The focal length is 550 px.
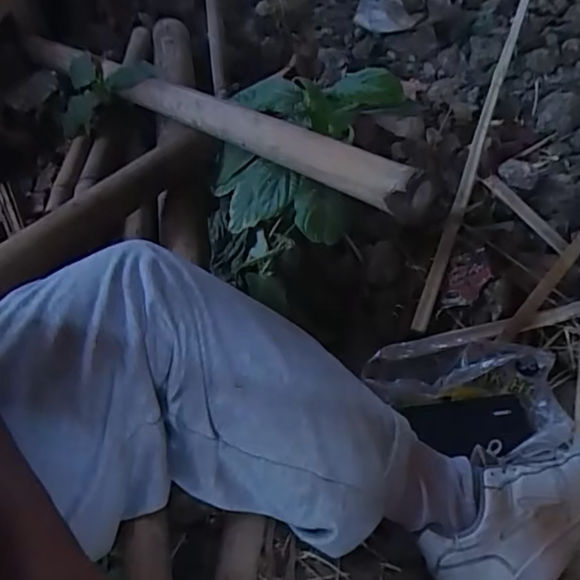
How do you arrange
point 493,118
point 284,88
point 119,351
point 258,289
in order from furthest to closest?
1. point 493,118
2. point 284,88
3. point 258,289
4. point 119,351

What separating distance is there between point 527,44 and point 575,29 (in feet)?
0.52

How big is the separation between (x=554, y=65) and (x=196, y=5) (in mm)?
821

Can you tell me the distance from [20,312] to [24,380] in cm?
7.3

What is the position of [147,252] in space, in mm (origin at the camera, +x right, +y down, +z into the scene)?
(-148, -39, 576)

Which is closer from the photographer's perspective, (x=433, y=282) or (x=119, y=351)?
(x=119, y=351)

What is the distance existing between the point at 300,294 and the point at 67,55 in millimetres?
660

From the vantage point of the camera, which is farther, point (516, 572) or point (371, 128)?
point (371, 128)

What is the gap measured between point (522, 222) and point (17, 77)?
970mm

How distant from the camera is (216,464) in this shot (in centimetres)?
56.0

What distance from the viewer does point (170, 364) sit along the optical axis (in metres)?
0.55

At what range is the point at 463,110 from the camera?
42.38 inches

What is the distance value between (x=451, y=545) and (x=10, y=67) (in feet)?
3.68

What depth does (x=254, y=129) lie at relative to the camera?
71.1cm

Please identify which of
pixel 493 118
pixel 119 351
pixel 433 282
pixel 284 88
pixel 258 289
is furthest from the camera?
pixel 493 118

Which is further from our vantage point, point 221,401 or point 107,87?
point 107,87

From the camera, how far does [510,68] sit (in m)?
1.11

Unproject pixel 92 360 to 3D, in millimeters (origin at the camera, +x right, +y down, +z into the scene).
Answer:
(-177, 63, 496)

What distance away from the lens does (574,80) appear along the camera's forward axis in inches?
43.16

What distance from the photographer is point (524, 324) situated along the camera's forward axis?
2.663 feet

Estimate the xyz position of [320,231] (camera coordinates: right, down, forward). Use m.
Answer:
(0.035, -0.068, 0.643)

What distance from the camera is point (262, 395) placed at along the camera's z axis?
21.79 inches

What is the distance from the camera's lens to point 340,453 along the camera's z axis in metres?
0.57
